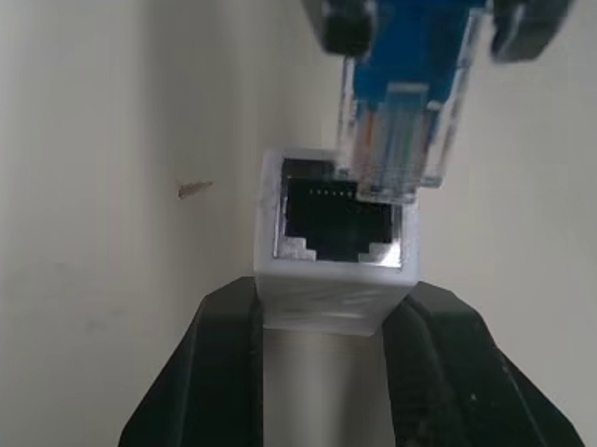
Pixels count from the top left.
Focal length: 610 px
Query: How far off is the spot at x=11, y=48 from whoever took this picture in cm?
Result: 13.1 cm
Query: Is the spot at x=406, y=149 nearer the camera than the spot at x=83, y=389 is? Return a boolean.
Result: true
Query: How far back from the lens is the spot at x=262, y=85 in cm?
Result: 13.0 cm
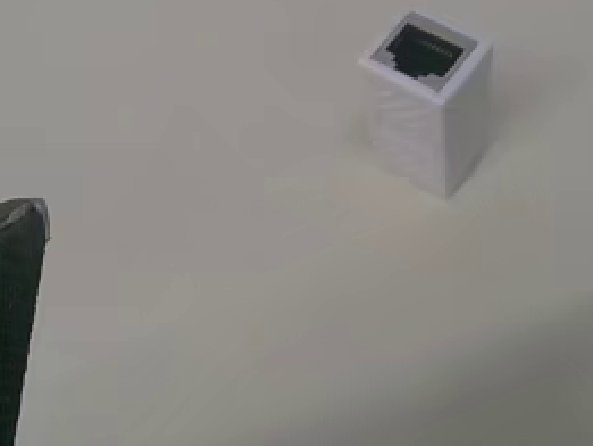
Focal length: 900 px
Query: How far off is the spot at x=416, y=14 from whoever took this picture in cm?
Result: 16.9 cm
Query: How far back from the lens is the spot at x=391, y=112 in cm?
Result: 17.3 cm
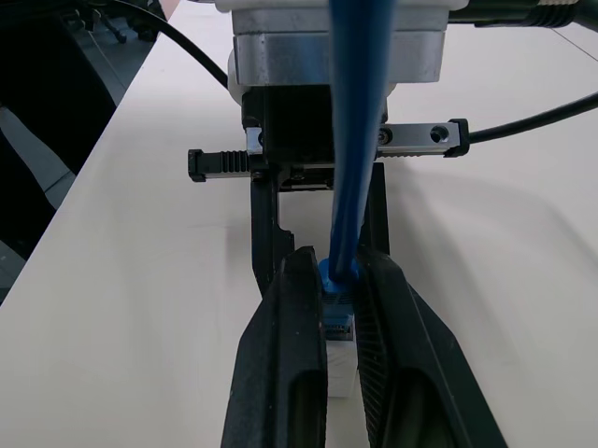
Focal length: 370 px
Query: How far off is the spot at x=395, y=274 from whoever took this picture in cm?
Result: 7.7 cm
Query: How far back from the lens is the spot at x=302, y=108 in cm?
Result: 10.9 cm
